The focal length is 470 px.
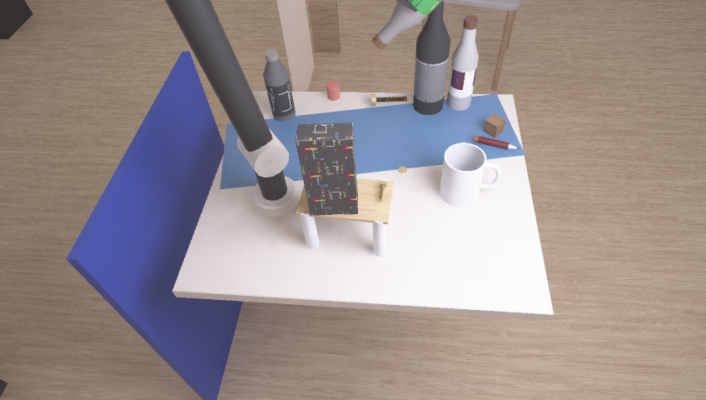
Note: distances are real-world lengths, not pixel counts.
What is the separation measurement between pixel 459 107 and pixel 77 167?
1876 millimetres

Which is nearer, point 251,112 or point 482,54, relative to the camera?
point 251,112

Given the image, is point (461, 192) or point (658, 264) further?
point (658, 264)

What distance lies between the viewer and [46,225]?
6.589 feet

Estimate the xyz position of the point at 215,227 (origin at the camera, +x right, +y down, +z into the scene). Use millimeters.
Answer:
(-292, 57, 1002)

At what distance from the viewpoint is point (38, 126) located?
243.0cm

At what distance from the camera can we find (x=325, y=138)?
72.0 cm

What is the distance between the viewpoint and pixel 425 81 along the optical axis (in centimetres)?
111.1

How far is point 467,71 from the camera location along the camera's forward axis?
110.2cm

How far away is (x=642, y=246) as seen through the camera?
1784 mm

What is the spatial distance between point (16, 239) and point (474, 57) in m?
1.963

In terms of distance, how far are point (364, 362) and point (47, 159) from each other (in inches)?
71.37

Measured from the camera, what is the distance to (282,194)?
39.09 inches

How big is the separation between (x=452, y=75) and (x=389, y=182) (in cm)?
38.7

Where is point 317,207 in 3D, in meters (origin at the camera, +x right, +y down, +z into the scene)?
(-0.063, 0.014, 0.846)

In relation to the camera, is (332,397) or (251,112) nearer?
(251,112)

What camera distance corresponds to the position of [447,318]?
1643mm

